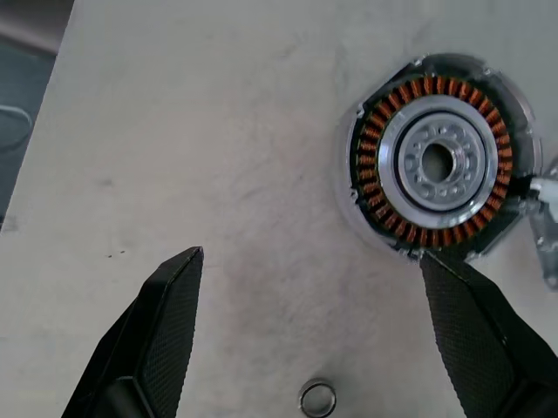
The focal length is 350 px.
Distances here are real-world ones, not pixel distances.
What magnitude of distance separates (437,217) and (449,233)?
11mm

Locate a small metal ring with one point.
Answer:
(316, 397)

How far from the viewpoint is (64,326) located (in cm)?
15.2

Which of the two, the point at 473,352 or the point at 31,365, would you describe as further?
the point at 31,365

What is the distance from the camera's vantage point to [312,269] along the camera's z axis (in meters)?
0.17

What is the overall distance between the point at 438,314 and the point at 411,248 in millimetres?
72

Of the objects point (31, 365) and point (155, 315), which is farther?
point (31, 365)

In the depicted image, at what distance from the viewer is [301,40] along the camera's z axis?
0.17 meters

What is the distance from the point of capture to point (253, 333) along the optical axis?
6.47 inches

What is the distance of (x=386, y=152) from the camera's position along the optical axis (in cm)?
15.4

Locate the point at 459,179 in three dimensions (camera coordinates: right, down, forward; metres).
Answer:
(0.085, -0.013, 0.157)

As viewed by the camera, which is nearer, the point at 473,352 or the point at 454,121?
the point at 473,352

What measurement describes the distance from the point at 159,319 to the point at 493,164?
155 mm

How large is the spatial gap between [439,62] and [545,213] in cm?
8.6

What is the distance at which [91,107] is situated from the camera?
0.502 ft

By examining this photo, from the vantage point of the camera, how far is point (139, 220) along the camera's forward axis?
15.5 centimetres

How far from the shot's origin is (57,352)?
0.497ft

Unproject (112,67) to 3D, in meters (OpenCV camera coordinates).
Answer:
(-0.073, -0.064, 0.154)
